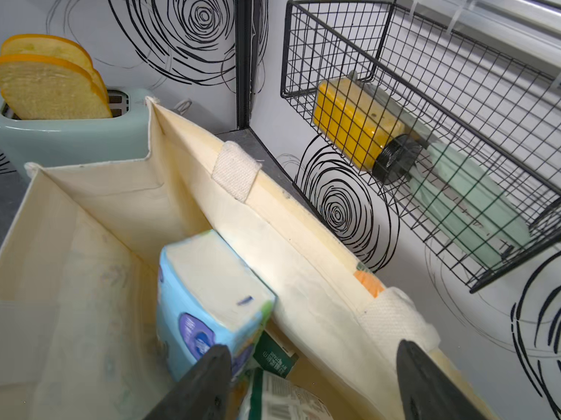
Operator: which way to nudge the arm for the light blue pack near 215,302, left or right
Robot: Left.
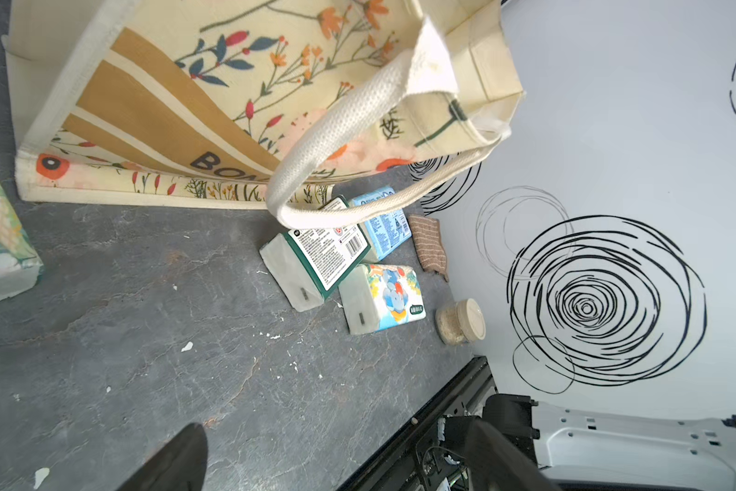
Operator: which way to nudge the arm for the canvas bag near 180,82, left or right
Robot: Left.
